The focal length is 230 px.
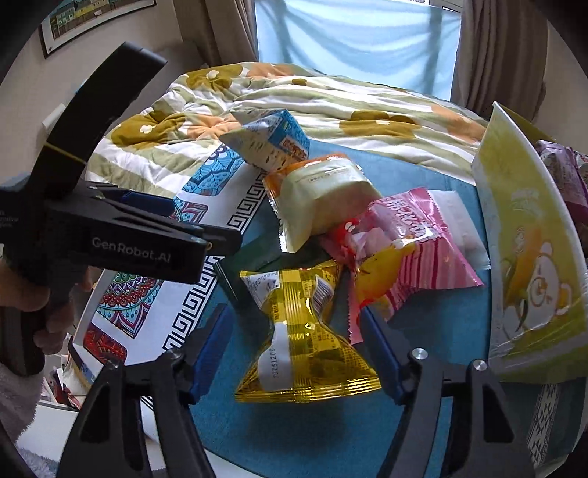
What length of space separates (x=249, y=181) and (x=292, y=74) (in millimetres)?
1043

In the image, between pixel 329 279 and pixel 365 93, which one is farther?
pixel 365 93

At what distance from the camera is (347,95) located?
2.411 feet

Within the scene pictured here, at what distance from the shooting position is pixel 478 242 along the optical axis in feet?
0.53

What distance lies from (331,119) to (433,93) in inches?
36.28

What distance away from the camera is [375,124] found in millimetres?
610

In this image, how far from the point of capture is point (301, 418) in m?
0.13

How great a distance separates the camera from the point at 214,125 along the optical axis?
758 millimetres

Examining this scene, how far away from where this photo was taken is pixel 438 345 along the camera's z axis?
5.82 inches

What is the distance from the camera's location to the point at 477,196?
0.22 meters

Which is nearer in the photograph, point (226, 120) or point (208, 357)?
point (208, 357)

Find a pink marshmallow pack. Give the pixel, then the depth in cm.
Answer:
(408, 239), 13.2 cm

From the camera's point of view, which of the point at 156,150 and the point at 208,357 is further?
the point at 156,150

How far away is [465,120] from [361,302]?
3.079 feet

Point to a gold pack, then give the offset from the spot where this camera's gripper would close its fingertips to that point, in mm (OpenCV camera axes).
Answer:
(301, 324), offset (3, 7, -2)

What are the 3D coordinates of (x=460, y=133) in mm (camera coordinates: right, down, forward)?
(615, -434, 588)

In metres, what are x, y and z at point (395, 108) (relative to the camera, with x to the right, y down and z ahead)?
(0.371, -0.522, 0.657)

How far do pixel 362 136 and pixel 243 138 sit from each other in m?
0.49

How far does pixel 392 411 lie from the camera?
0.13 meters
